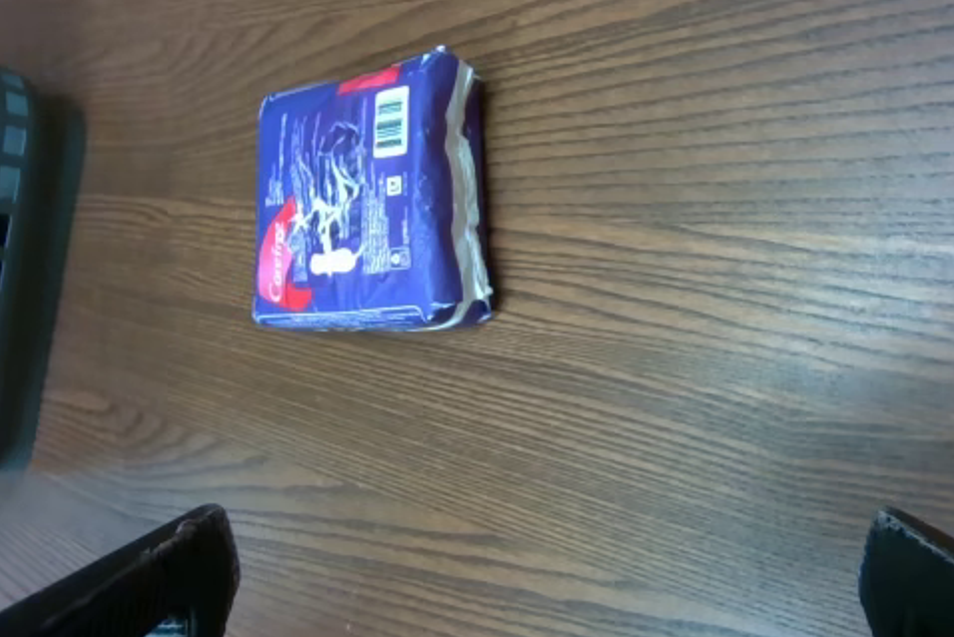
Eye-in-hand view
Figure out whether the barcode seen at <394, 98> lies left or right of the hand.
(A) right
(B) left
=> B
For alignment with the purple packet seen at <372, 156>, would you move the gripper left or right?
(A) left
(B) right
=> A
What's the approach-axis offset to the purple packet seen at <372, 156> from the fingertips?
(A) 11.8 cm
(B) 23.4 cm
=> B
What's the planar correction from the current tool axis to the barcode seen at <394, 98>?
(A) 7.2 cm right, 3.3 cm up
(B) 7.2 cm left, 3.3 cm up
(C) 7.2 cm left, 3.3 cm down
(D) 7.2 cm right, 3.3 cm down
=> B
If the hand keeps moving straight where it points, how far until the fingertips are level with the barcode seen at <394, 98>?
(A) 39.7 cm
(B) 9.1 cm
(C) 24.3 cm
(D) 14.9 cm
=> C
